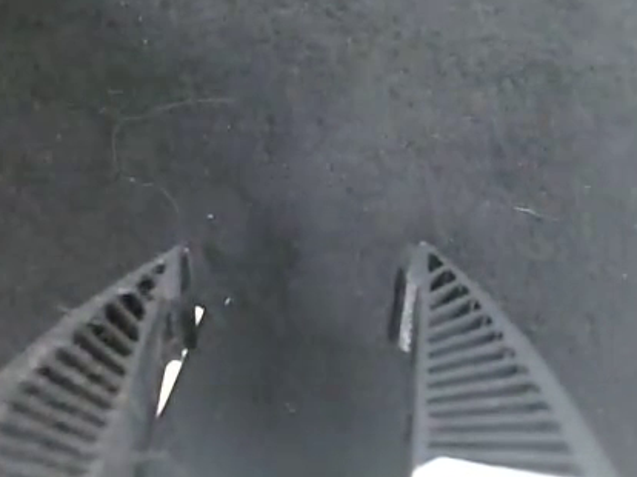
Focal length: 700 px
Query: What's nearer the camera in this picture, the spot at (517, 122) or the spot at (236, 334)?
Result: Going with the spot at (236, 334).
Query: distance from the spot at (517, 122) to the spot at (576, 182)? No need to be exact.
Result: That's roughly 0.02 metres.
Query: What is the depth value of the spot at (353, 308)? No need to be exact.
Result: 0.17 metres.
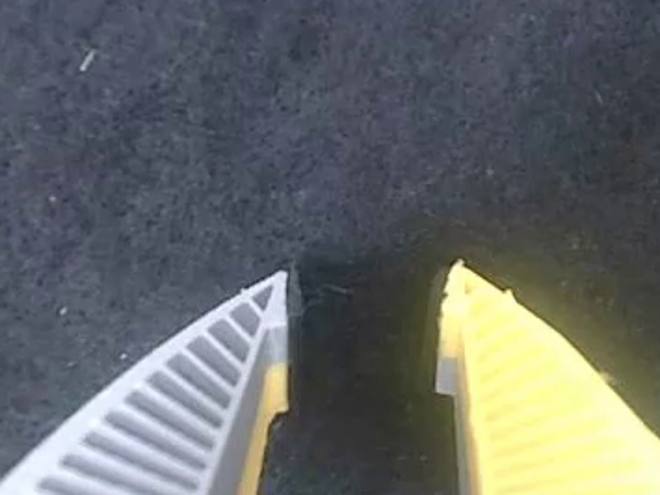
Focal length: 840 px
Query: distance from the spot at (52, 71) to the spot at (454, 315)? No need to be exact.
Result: That's roughly 0.06 metres.
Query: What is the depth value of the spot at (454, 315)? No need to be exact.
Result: 0.11 metres.
